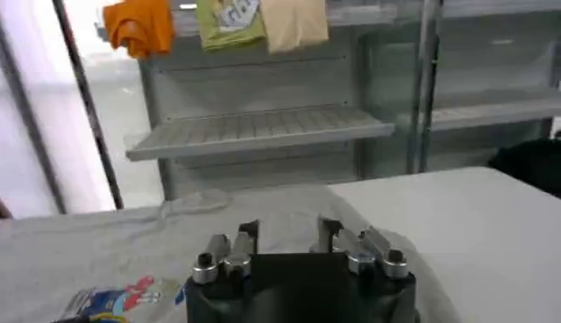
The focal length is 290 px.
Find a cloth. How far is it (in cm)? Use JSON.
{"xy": [138, 23], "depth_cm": 80.7}
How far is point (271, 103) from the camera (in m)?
1.306
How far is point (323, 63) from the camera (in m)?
1.267
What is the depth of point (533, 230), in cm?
32.1
